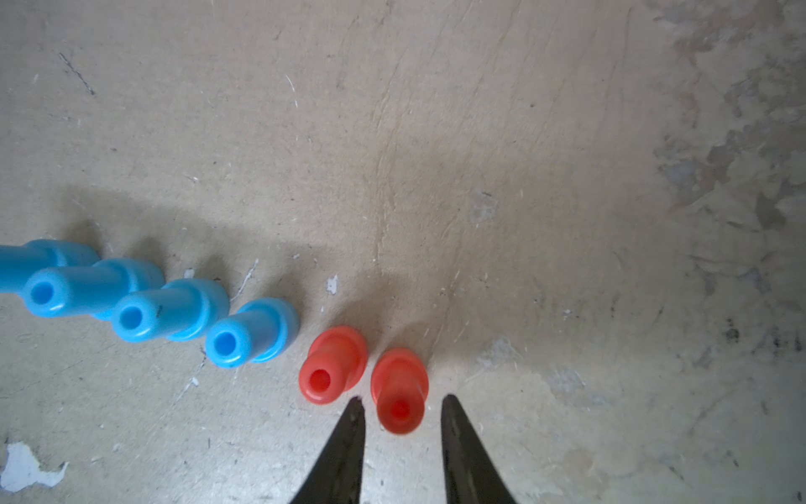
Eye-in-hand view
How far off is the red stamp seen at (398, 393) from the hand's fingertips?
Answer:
About 0.7 centimetres.
